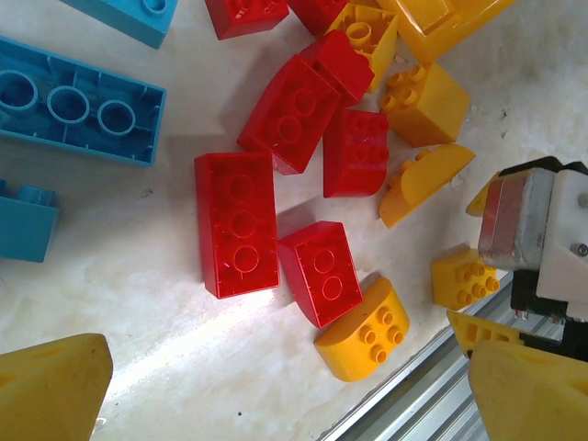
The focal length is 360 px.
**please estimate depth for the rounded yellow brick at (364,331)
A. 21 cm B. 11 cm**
A

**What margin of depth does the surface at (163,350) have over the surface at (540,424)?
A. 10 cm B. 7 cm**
A

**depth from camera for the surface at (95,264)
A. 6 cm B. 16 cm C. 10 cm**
B

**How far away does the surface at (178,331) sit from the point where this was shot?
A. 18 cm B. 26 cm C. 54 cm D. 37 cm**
A

